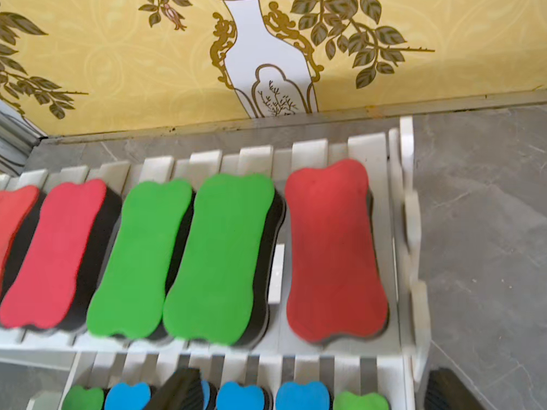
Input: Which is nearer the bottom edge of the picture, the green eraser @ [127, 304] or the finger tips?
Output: the finger tips
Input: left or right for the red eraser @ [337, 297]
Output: right
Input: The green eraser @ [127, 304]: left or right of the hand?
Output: left
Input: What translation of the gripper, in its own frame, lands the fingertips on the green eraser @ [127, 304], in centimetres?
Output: 7.6 centimeters left, then 2.5 centimeters down, then 5.3 centimeters forward
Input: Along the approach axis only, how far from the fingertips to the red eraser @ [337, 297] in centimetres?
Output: 4.6 centimeters
